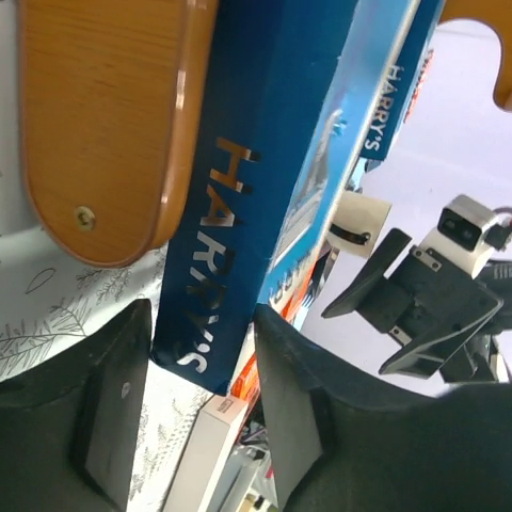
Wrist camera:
Prompt: Is the blue pack @ 292,63 positioned right of where the gripper is?
Response: Yep.

Prompt: camera frame: the location of the white box @ 217,427 relative to the blue pack @ 292,63, as left/right, up/down, forward/back distances? Use cm.
Response: Left: 0.8 cm, down: 19.5 cm, forward: 29.2 cm.

